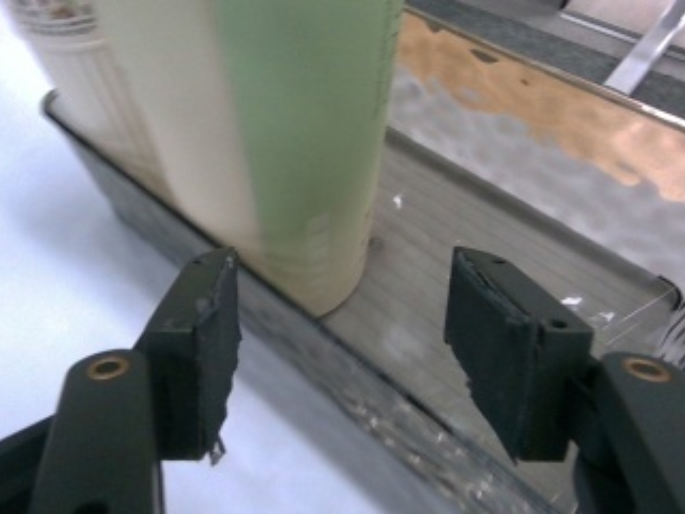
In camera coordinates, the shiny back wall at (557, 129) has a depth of 21.9 centimetres.
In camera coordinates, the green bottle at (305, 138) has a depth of 11.7 centimetres.
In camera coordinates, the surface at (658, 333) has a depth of 22.4 centimetres.
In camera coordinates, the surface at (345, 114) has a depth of 11.8 centimetres.
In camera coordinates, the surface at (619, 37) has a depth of 138.6 centimetres.
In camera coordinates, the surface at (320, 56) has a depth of 10.0 centimetres.
